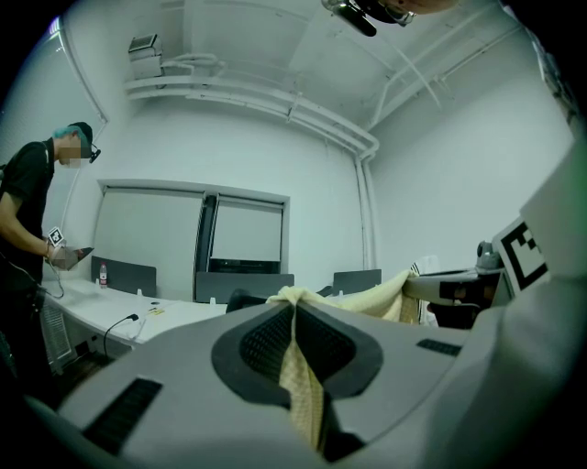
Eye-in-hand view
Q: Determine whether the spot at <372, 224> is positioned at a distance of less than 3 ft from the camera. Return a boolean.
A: False
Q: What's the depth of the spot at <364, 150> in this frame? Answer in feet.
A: 5.7 ft
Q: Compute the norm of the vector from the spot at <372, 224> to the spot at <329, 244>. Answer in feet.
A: 2.6 ft
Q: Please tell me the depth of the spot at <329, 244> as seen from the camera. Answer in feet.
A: 4.8 ft
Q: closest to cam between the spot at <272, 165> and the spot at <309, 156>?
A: The spot at <272, 165>
